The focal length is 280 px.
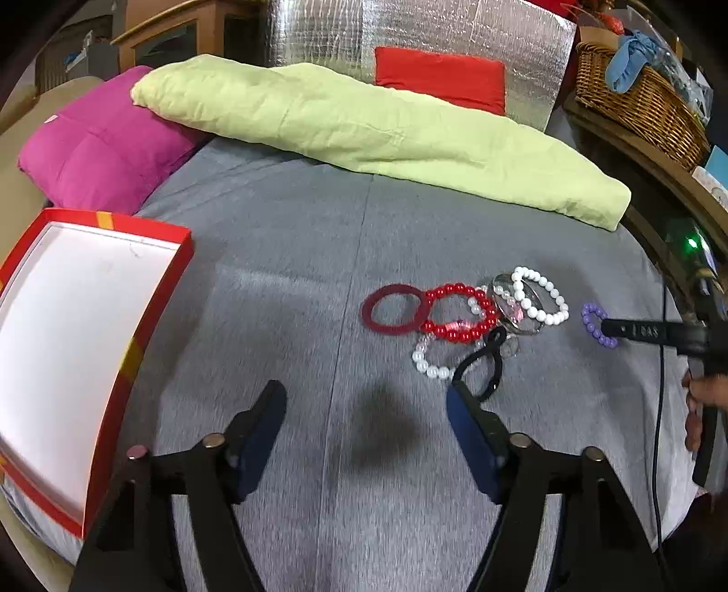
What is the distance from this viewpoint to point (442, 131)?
32.4 centimetres

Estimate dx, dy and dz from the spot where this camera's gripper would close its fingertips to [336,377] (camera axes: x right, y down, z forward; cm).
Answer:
(-1.7, 0.7, 4.4)

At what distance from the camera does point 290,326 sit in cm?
19.5

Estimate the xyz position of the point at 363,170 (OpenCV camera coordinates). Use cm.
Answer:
(0.0, -19.7, 35.1)

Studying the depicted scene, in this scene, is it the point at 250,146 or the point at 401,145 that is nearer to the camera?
the point at 401,145

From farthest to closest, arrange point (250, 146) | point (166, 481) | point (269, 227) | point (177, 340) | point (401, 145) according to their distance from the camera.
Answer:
1. point (250, 146)
2. point (401, 145)
3. point (269, 227)
4. point (177, 340)
5. point (166, 481)

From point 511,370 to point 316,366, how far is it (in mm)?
140

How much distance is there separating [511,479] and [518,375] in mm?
145

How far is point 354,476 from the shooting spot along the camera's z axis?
0.137 m

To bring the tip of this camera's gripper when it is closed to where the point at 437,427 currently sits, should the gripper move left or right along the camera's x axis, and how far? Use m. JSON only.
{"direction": "right", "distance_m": 0.045}

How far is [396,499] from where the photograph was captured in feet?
0.428

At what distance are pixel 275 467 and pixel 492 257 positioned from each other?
0.266 metres

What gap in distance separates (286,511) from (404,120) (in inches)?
16.72

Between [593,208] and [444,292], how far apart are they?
0.396m

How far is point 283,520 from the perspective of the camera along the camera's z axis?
0.117 metres

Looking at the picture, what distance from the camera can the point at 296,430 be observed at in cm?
15.0

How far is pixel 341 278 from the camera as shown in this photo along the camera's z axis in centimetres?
22.8

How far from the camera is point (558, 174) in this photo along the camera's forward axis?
34.1 centimetres

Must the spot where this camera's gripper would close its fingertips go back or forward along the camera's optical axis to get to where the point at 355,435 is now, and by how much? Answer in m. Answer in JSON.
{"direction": "forward", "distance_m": 0.022}

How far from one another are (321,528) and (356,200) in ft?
1.015

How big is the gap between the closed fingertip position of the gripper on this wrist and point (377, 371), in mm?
51

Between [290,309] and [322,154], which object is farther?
[322,154]

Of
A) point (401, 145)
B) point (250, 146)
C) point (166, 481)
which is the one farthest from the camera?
point (250, 146)

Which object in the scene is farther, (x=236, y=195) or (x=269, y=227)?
(x=236, y=195)

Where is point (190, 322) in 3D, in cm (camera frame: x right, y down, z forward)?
(-13.3, 0.8, 18.6)

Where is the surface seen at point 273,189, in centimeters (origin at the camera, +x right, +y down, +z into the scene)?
(-10.8, -14.9, 30.2)

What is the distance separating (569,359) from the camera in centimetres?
19.2
